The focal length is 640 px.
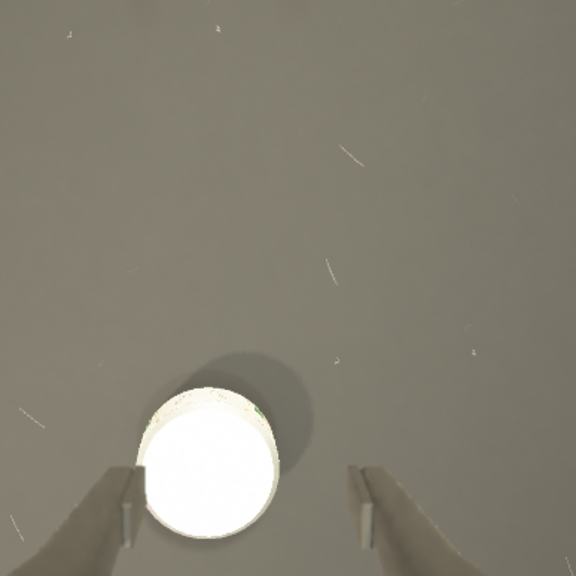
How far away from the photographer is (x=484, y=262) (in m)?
0.418

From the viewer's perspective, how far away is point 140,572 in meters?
0.420

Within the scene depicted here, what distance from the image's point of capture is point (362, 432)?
16.71 inches

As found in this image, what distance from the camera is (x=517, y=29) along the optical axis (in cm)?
40.0

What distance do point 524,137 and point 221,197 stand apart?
193 mm

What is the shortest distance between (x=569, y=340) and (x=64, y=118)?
1.142 feet

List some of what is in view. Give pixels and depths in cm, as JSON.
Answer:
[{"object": "can", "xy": [209, 463], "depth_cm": 37.9}]

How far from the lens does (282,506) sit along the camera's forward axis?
42.5cm

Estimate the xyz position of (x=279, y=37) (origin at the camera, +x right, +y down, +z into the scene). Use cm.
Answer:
(-0.6, -15.1, 38.4)

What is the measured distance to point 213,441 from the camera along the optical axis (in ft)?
1.238

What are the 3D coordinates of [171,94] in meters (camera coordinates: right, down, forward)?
(-0.070, -0.117, 0.381)

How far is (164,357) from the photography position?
1.321 feet

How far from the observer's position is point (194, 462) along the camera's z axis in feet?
1.240

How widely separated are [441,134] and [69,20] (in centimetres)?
23.7
